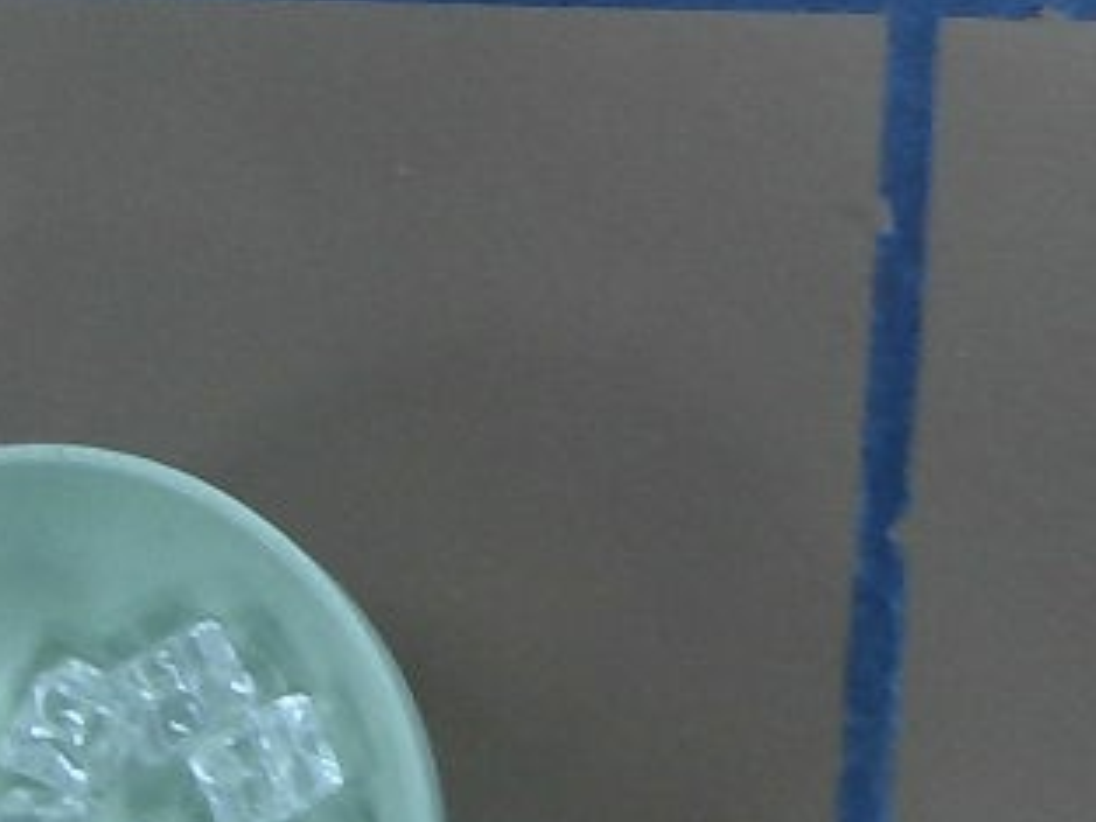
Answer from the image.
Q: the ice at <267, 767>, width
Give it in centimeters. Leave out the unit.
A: 2.5
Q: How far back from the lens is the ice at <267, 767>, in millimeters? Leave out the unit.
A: 303
